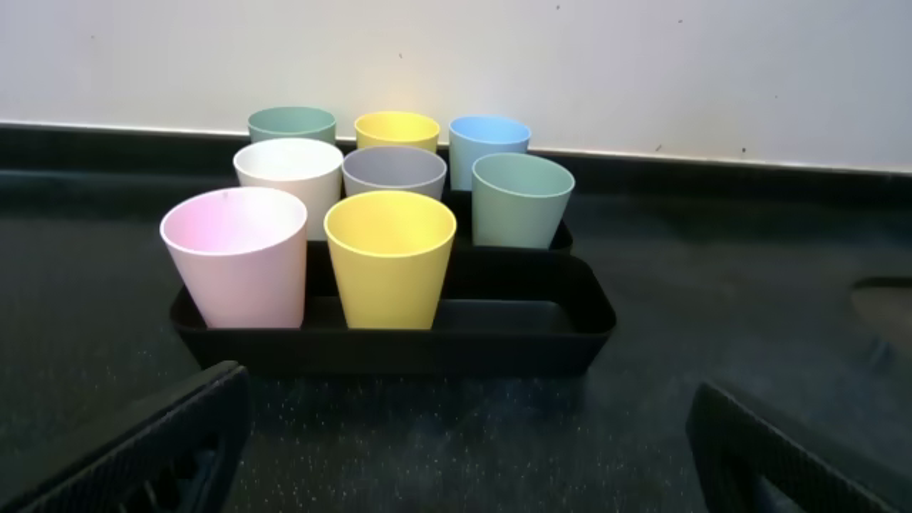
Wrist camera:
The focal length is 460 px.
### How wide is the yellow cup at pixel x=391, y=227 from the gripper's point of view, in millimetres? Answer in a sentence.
To fit around the yellow cup at pixel x=391, y=227, the fingers should spread 62 mm.

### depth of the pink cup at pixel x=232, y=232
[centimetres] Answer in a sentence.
The camera sees the pink cup at pixel x=232, y=232 at a depth of 28.6 cm.

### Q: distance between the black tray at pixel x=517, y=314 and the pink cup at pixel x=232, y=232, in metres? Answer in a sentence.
The distance separating the black tray at pixel x=517, y=314 and the pink cup at pixel x=232, y=232 is roughly 0.201 m.

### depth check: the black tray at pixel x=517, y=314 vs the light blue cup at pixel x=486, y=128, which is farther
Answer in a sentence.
Of the black tray at pixel x=517, y=314 and the light blue cup at pixel x=486, y=128, the one farther from the camera is the light blue cup.

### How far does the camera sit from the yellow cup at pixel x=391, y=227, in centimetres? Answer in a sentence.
The depth of the yellow cup at pixel x=391, y=227 is 29.4 cm.

